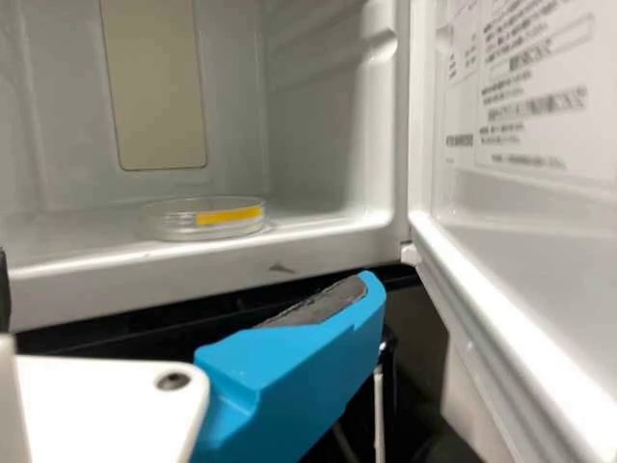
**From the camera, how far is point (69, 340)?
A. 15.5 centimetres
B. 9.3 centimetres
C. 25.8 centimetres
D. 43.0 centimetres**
C.

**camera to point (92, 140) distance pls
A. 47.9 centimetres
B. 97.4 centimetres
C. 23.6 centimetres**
A.

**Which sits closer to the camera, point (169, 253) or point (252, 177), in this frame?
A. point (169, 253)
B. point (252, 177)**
A.

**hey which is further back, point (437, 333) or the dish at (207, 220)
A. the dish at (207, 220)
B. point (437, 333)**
B.

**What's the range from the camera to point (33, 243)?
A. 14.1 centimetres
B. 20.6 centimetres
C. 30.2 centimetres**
C.

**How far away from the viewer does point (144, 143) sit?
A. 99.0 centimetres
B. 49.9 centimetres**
B.

